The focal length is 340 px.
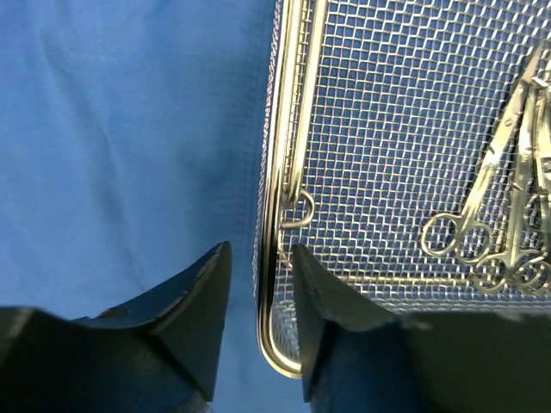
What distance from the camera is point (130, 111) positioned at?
17.7 centimetres

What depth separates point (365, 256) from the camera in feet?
0.714

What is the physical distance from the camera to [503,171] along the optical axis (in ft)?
0.719

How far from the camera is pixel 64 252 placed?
18.7 centimetres

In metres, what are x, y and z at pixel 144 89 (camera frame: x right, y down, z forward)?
(-0.067, -0.063, 0.175)

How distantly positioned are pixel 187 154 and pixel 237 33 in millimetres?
68

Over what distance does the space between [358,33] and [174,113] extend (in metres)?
0.110

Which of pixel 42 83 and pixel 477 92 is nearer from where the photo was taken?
pixel 42 83

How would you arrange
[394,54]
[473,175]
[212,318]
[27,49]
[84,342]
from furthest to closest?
[473,175] > [394,54] > [27,49] > [212,318] > [84,342]

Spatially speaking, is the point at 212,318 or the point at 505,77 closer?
the point at 212,318

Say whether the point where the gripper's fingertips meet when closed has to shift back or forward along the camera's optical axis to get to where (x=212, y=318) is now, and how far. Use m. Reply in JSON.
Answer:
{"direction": "back", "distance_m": 0.037}

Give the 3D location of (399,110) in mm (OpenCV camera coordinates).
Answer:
(74, -59, 199)

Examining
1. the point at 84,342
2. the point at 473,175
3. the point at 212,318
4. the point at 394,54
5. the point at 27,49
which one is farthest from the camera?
the point at 473,175

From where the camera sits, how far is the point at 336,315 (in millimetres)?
71

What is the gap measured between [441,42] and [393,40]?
0.094ft

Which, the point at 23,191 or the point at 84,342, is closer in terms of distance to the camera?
the point at 84,342

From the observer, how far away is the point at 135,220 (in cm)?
18.9

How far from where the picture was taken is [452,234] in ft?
0.734

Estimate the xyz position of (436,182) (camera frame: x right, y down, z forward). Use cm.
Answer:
(10.3, -1.7, 21.3)

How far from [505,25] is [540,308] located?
0.651 ft

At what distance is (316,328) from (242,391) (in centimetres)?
17.8

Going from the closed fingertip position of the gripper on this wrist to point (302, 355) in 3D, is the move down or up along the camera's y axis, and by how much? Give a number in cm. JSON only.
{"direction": "down", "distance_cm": 3.3}

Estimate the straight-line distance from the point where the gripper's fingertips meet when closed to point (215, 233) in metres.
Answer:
0.057

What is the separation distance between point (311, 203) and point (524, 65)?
0.510 ft

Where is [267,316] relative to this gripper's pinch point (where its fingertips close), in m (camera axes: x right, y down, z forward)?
(0.002, 0.028, -0.004)

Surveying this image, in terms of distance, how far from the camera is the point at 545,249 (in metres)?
0.239

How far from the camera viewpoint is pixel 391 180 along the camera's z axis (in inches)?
8.22
